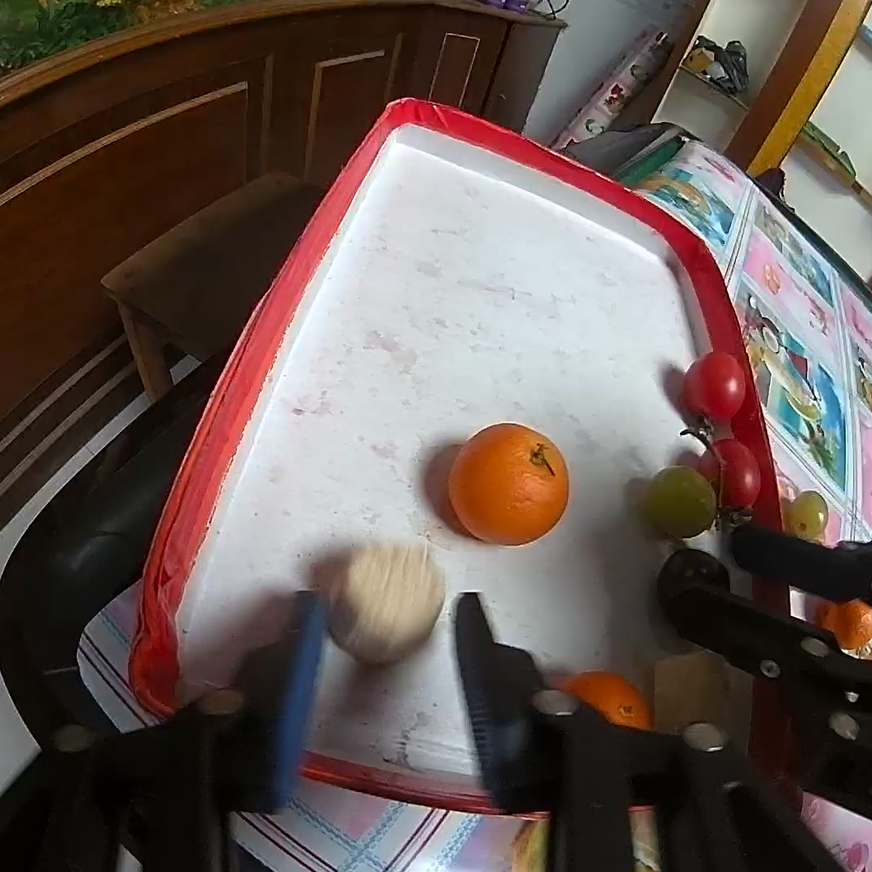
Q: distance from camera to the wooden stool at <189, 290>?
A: 561 mm.
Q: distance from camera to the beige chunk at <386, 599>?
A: 110 mm.
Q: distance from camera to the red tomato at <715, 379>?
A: 183 mm.
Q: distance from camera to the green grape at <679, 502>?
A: 154 mm.
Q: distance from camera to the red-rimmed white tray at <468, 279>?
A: 199 mm.
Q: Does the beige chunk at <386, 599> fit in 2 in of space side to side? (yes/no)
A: Yes.
